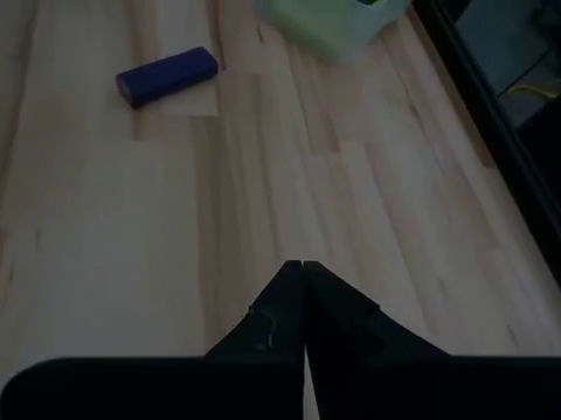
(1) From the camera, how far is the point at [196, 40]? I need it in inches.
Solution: 12.7
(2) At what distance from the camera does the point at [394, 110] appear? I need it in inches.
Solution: 13.7
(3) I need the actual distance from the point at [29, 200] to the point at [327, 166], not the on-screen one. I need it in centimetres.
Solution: 20.3
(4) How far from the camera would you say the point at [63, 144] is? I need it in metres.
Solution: 0.241
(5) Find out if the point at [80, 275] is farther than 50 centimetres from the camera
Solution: nope
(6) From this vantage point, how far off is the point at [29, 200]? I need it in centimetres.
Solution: 21.7
